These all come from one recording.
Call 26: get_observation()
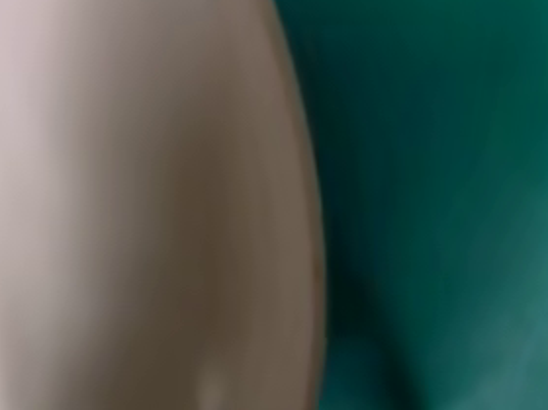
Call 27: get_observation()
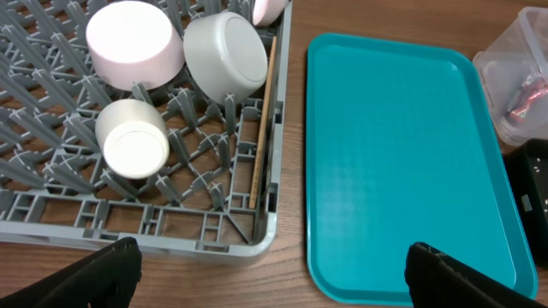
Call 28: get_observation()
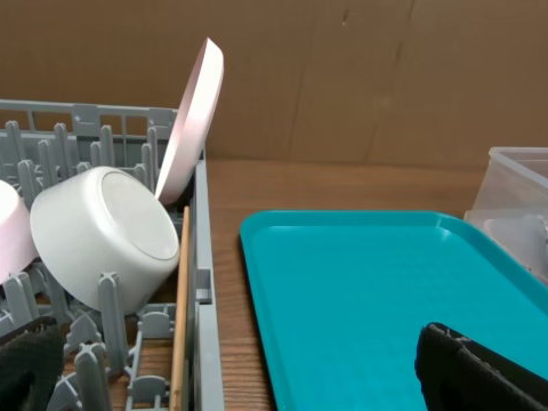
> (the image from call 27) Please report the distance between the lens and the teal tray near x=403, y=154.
About 415 mm.
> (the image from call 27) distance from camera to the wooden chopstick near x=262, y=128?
About 359 mm.
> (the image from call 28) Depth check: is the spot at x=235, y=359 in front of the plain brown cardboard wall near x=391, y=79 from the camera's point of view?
Yes.
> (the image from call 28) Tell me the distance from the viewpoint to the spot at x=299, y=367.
About 285 mm.
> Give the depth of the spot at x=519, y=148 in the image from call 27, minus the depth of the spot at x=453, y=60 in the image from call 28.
-186 mm.
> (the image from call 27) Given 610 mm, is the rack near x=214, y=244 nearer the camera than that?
Yes.
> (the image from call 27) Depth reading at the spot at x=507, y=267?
About 368 mm.
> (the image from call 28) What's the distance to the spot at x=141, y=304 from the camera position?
About 269 mm.
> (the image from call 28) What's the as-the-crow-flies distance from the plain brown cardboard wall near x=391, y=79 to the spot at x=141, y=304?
About 510 mm.
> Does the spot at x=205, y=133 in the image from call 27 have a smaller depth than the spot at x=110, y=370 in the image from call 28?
No.
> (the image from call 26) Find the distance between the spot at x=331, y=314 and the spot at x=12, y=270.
About 45 mm.
